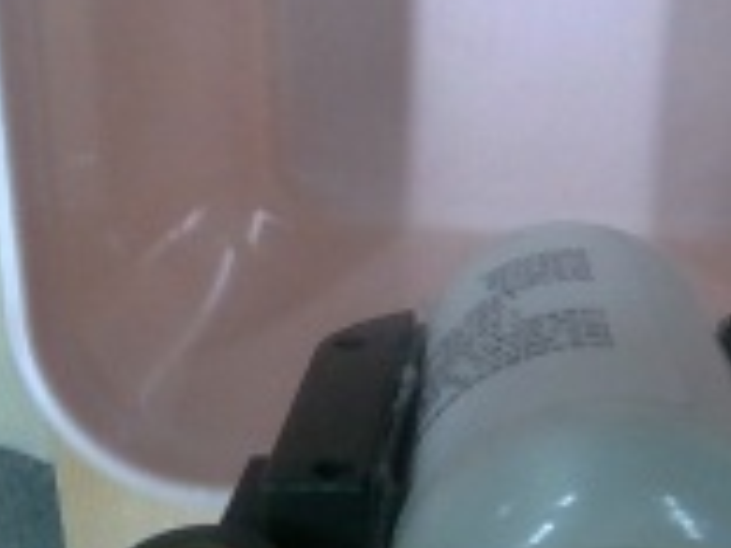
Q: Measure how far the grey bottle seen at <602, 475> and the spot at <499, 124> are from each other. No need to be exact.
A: around 18 cm
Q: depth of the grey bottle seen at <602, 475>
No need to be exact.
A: around 7 cm
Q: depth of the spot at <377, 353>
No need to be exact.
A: around 10 cm
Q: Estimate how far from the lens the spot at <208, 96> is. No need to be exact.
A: around 23 cm
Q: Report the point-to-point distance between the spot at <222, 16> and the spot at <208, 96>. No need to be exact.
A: around 2 cm
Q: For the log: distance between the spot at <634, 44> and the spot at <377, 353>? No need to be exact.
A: around 16 cm
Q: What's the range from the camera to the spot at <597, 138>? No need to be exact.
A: around 24 cm
